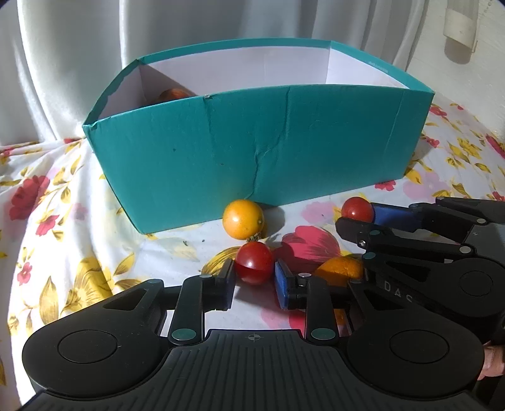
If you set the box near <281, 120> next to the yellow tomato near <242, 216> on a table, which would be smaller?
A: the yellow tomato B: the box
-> A
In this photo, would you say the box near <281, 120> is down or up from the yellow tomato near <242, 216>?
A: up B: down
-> A
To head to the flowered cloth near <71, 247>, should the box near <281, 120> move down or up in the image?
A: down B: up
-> A
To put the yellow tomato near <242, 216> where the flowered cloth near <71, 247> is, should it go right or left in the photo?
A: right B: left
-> B
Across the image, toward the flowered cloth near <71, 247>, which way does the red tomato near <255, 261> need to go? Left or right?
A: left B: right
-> A
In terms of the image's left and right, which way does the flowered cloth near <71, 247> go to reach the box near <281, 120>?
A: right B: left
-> A
